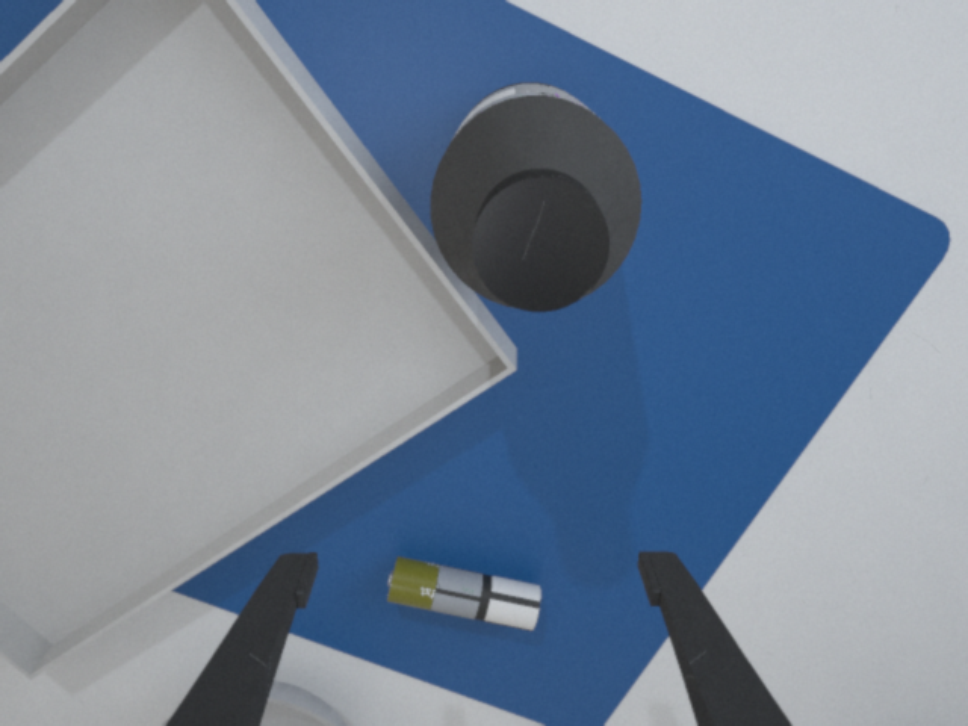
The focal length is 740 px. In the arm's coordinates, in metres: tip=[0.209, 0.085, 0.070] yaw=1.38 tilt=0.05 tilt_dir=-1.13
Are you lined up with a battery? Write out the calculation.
Battery: pixel (465, 593)
Where the gripper would land: (490, 367)
Error right in the picture ≈ -0.010 m
Error up in the picture ≈ -0.106 m
Picture right, in the arm's axes = (cos(yaw), sin(yaw)) = (cos(1.38), sin(1.38)) = (0.190, 0.982)
Picture up, in the arm's axes = (-sin(yaw), cos(yaw)) = (-0.982, 0.190)
Move = error right × picture right + error up × picture up = -0.010 × (0.190, 0.982) + (-0.106) × (-0.982, 0.190) = (0.102, -0.030) m
Target = tip + move = (0.209, 0.085) + (0.102, -0.030) = (0.311, 0.055) m
Length of the move = √(0.102² + (-0.030)²) = 0.106 m
Lined up (within 0.02 m)? 0.106 ≥ 0.02, so no
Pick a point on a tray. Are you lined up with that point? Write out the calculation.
Tray: pixel (194, 309)
Where the gripper would land: (490, 367)
Error right in the picture ≈ -0.123 m
Error up in the picture ≈ 0.026 m
Picture right, in the arm's axes = (cos(yaw), sin(yaw)) = (cos(1.38), sin(1.38)) = (0.190, 0.982)
Picture up, in the arm's axes = (-sin(yaw), cos(yaw)) = (-0.982, 0.190)
Move = error right × picture right + error up × picture up = -0.123 × (0.190, 0.982) + 0.026 × (-0.982, 0.190) = (-0.049, -0.116) m
Target = tip + move = (0.209, 0.085) + (-0.049, -0.116) = (0.160, -0.031) m
Length of the move = √((-0.049)² + (-0.116)²) = 0.126 m
Lined up (within 0.02 m)? 0.126 ≥ 0.02, so no
